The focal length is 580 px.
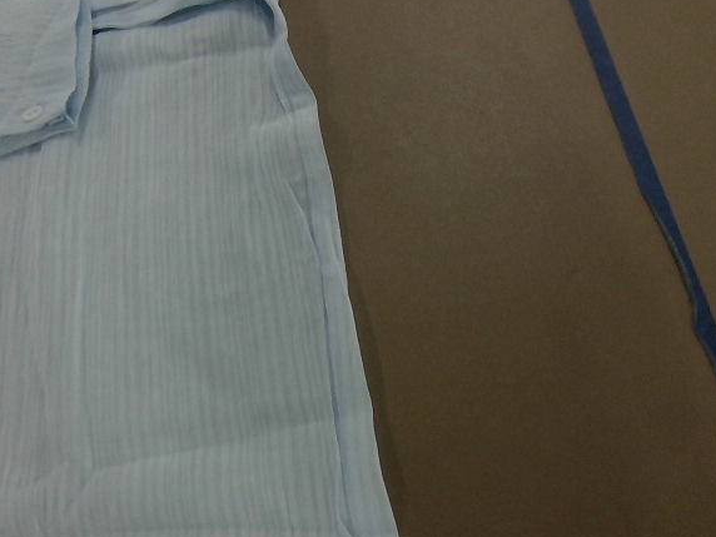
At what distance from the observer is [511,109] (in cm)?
28.5

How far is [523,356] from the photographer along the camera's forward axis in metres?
0.241

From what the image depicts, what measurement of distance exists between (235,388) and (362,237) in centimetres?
8.9

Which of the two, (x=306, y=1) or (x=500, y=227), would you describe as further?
(x=306, y=1)

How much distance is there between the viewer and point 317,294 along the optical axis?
26.5 centimetres

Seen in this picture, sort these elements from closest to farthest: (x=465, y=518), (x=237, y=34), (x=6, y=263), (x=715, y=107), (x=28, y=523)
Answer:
(x=465, y=518), (x=28, y=523), (x=715, y=107), (x=6, y=263), (x=237, y=34)

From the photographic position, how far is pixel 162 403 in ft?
0.843

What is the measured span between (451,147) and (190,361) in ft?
0.523

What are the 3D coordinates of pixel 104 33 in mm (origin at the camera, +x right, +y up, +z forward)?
(-151, 141, 342)

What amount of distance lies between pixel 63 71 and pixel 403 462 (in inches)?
11.10

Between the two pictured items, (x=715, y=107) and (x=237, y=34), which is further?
(x=237, y=34)

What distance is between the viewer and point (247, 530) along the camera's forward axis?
23.3cm

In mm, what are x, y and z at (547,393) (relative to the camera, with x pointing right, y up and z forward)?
(76, -50, 235)

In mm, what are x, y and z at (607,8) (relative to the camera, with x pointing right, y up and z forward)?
(129, 134, 298)

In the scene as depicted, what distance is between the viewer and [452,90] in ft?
0.966

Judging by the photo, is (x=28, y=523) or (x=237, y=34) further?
(x=237, y=34)

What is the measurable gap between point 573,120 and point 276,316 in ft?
0.554

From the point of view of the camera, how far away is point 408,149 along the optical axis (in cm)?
28.6

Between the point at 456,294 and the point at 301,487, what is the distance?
0.104 meters

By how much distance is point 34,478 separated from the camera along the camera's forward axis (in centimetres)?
25.3

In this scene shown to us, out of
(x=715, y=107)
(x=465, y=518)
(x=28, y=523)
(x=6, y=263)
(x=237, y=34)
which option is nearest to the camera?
(x=465, y=518)

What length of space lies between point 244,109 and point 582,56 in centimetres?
17.5

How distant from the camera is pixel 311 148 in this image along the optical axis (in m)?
0.293
